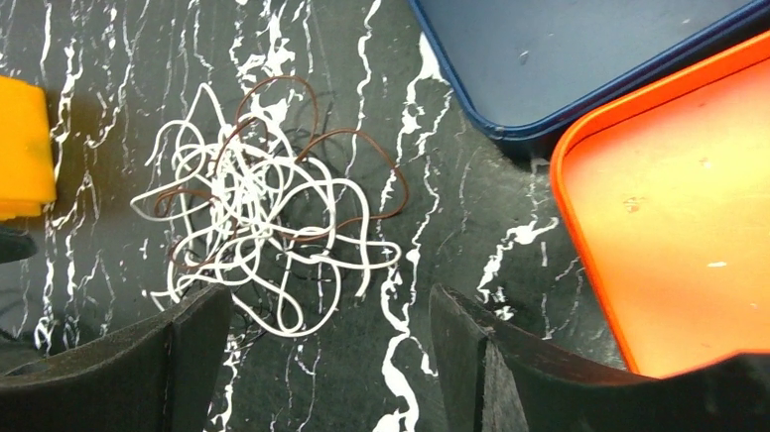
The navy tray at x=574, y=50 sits 0.187 m from the camera.
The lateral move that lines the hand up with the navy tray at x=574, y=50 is 0.107 m right.
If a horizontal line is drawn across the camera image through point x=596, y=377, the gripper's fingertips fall above it.
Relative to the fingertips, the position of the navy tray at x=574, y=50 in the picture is higher.
